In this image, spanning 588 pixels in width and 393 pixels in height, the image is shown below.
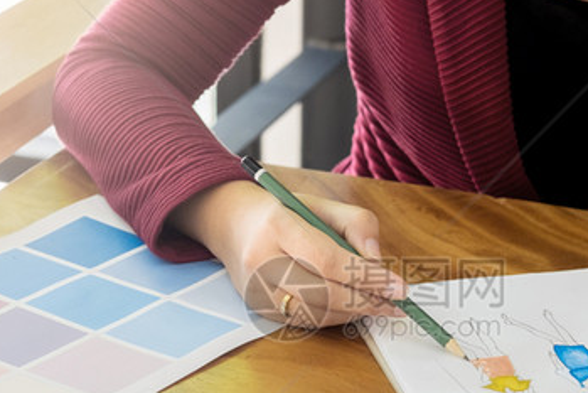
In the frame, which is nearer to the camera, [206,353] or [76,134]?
[206,353]

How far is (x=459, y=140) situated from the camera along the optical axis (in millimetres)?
1169

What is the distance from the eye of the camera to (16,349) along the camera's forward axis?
820mm

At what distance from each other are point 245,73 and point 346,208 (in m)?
1.24

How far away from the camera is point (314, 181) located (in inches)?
43.0

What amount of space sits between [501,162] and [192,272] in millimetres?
372

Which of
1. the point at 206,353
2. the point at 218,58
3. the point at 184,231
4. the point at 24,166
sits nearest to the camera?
the point at 206,353

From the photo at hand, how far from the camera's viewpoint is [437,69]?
1173mm

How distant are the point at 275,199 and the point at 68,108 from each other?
0.25 m

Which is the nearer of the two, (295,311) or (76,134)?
(295,311)

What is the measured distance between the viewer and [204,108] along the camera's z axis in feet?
7.00

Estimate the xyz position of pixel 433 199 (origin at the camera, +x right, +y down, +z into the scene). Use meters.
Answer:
(0.13, 0.00, 1.06)

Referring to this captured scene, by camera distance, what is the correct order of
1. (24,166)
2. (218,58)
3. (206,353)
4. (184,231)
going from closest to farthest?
(206,353) → (184,231) → (218,58) → (24,166)

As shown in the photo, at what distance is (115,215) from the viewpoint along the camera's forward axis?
1.02m

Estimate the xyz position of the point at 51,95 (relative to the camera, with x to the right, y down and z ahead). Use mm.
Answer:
(-234, -97, 1174)

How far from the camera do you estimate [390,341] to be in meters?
0.83

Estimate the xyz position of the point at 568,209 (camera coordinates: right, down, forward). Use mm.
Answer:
(246, 12, 1044)

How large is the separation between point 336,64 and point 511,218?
31.3 inches

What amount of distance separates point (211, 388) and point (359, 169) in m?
0.62

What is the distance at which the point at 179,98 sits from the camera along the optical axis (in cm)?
109

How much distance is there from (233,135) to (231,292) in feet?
2.10

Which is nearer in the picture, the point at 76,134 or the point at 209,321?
the point at 209,321

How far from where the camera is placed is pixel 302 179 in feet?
3.58
